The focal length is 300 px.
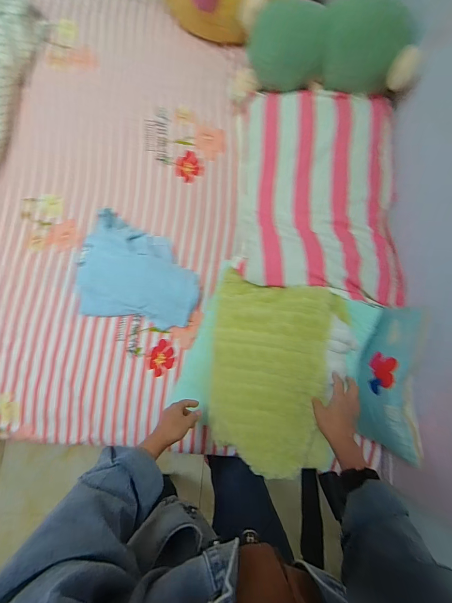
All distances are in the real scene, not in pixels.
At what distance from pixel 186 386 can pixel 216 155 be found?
728 millimetres

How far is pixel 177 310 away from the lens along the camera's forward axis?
0.875m

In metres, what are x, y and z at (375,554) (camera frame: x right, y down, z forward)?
(0.201, 0.339, 0.404)

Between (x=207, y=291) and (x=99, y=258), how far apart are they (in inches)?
12.73

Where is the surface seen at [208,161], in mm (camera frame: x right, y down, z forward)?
(-57, -453, 975)

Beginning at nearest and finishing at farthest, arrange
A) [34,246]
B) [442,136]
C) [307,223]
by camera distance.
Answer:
[307,223]
[34,246]
[442,136]

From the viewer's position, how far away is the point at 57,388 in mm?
848

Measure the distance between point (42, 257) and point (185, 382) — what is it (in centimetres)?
57.7

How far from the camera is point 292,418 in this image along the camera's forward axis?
0.655 meters

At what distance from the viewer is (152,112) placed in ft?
3.268

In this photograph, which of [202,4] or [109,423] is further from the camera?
[202,4]

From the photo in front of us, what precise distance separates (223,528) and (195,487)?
0.602 metres

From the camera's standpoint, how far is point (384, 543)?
1.313 ft

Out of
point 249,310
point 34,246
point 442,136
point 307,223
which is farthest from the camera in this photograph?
point 442,136

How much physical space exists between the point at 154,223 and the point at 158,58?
594mm

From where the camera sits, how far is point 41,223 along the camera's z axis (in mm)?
933

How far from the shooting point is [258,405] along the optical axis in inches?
26.49

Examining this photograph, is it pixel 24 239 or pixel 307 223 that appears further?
pixel 24 239

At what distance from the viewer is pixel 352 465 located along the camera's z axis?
1.628 feet

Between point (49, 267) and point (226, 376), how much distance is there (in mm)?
635

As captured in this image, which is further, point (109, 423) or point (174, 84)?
point (174, 84)

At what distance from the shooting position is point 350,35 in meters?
0.820

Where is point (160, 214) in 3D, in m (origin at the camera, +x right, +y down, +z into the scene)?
(-0.206, -0.275, 0.949)
